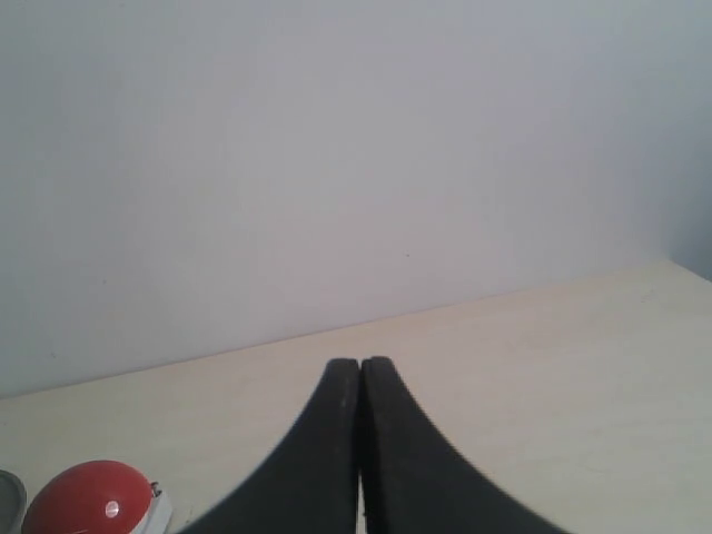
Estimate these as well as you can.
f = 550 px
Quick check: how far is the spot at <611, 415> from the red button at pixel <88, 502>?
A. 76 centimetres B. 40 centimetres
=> B
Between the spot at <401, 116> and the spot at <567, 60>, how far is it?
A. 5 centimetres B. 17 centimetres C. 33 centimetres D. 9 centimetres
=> B
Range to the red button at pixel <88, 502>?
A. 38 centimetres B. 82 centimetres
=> A
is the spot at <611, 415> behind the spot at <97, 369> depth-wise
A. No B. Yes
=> A
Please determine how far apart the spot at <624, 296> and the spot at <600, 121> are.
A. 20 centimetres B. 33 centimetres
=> A
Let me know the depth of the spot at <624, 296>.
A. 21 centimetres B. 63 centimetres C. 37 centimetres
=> B
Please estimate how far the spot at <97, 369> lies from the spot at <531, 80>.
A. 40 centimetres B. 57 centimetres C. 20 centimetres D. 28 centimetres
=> B
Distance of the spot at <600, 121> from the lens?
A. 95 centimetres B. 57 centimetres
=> B
